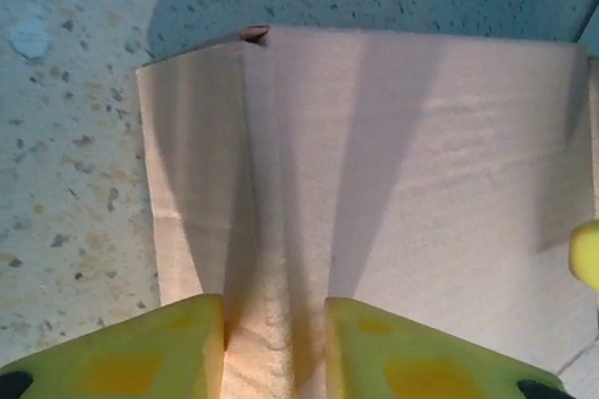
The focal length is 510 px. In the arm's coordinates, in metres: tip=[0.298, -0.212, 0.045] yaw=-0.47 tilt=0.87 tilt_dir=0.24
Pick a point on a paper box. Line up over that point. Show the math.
Paper box: pixel (402, 171)
Where the gripper would land: (272, 325)
Offset right in the image ≈ 0.032 m
Offset up in the image ≈ 0.028 m
Image right, in the arm's axes = (cos(yaw), sin(yaw)) = (cos(-0.47), sin(-0.47)) = (0.892, -0.453)
Image up, in the arm's axes = (-sin(yaw), cos(yaw)) = (0.453, 0.892)
Move = offset right × image right + offset up × image up = 0.032 × (0.892, -0.453) + 0.028 × (0.453, 0.892) = (0.041, 0.010) m
Goal = tip + move = (0.298, -0.212) + (0.041, 0.010) = (0.339, -0.202) m
Distance to move = √(0.041² + 0.010²) = 0.042 m
Already lined up (within 0.02 m)? 0.042 ≥ 0.02, so no
